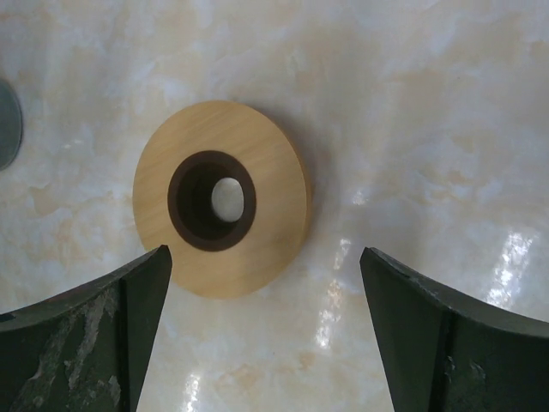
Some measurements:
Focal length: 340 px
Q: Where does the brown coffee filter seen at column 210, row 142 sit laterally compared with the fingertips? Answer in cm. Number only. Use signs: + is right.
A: -3.4
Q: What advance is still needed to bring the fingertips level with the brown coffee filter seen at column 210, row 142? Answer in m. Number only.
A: 0.079
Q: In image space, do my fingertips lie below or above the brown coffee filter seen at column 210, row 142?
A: below
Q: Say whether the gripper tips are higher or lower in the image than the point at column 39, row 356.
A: higher
